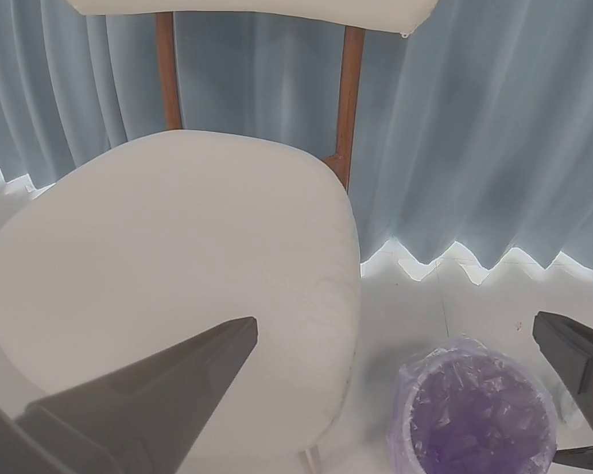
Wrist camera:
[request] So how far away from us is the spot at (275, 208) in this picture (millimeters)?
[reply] That's 330 mm.
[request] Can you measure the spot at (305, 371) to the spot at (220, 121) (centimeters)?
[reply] 56.2 cm or so.
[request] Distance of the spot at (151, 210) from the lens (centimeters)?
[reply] Close to 32.6 cm.
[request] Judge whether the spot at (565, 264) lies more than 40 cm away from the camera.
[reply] Yep
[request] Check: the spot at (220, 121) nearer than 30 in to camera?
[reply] Yep
